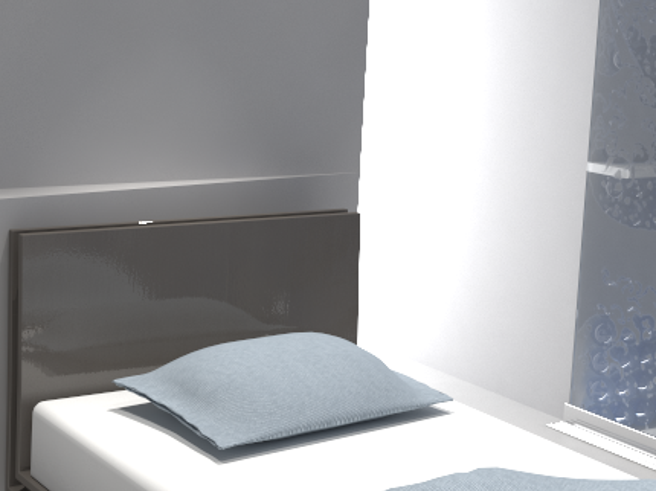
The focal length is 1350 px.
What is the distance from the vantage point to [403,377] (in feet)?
11.4

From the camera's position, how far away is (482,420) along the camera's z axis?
3.37 meters

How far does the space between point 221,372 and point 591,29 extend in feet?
6.87

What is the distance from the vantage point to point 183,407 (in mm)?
3086

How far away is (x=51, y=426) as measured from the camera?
3.17 metres

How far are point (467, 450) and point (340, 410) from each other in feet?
0.96

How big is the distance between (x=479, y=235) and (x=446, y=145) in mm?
373

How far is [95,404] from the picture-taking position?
3260mm

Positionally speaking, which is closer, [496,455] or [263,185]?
[496,455]

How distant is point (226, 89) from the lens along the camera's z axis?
3734 mm

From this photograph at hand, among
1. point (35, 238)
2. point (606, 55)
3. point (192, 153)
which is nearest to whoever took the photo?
point (35, 238)

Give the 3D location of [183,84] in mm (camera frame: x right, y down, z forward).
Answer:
(-391, -437, 3648)

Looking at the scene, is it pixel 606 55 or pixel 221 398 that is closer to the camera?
pixel 221 398

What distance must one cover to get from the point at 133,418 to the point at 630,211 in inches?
78.7

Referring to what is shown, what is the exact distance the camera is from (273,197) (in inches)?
152

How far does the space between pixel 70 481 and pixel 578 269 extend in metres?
2.21

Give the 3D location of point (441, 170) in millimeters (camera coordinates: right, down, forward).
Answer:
(430, -290, 5224)

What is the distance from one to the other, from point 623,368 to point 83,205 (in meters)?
2.02

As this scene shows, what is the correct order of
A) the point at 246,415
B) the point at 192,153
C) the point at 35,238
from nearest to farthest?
the point at 246,415 → the point at 35,238 → the point at 192,153

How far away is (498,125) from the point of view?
4967 millimetres

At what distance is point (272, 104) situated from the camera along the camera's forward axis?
151 inches

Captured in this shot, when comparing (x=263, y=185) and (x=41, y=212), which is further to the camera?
(x=263, y=185)

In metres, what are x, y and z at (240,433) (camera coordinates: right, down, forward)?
(-0.19, 0.41, 2.99)
